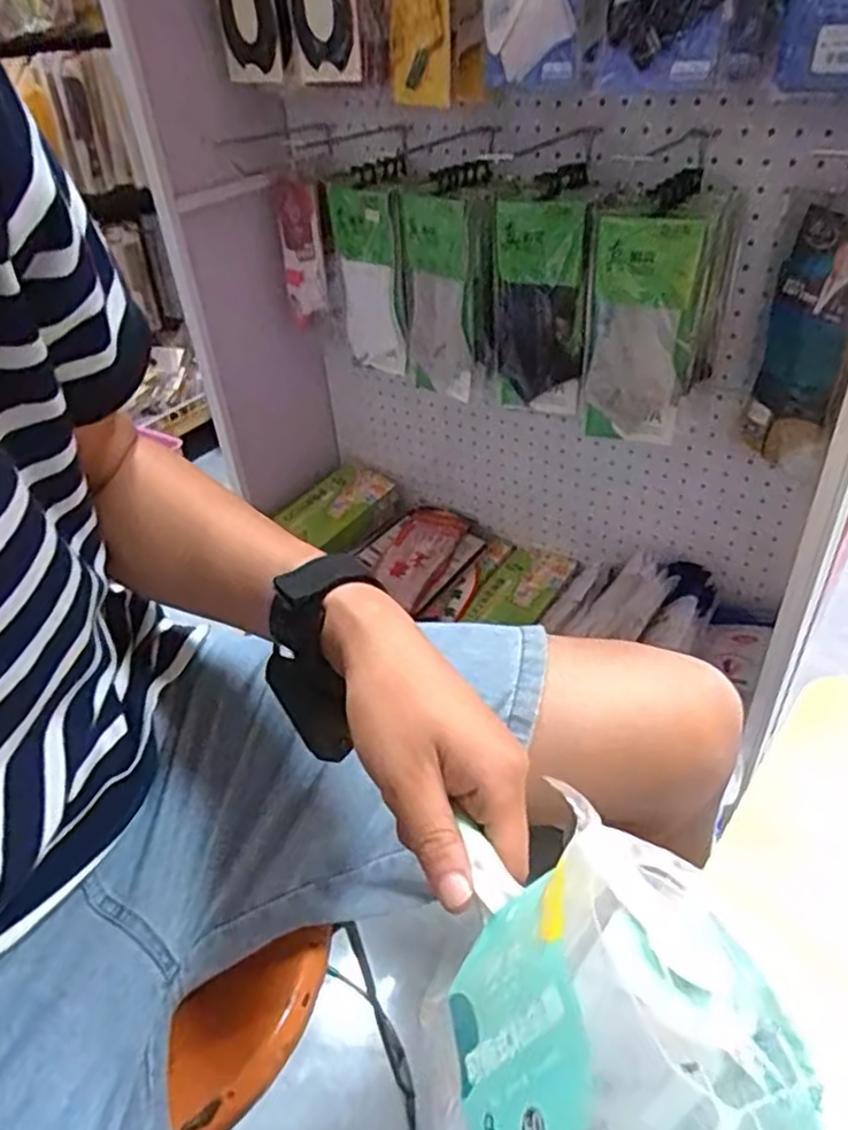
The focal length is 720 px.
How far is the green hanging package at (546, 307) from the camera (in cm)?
83.1
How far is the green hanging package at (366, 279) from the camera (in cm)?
97.4
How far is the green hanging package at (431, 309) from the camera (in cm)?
90.9
